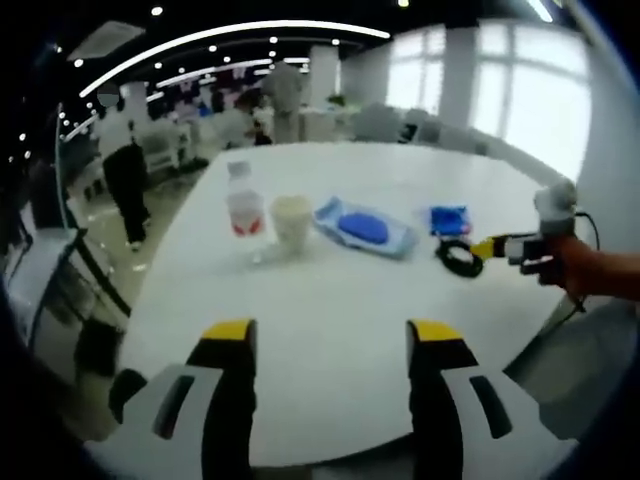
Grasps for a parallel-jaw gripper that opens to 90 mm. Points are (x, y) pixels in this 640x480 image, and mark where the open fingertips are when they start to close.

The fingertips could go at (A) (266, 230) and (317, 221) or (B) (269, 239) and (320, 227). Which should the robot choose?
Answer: A

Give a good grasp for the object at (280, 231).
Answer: [[265, 222], [317, 218]]

